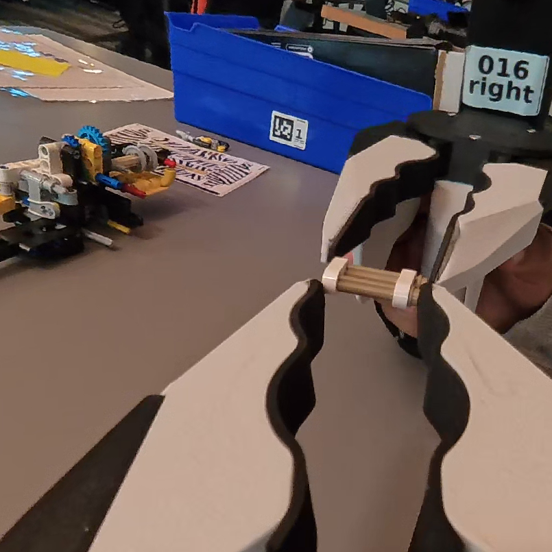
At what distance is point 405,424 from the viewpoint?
0.862ft

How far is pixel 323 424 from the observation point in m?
0.26

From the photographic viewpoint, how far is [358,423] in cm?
26.0

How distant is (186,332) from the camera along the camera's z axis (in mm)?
307

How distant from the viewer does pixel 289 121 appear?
0.60 metres

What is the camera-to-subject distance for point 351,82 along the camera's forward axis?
1.802 feet

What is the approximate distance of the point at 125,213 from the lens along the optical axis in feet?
1.26

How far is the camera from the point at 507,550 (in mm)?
62
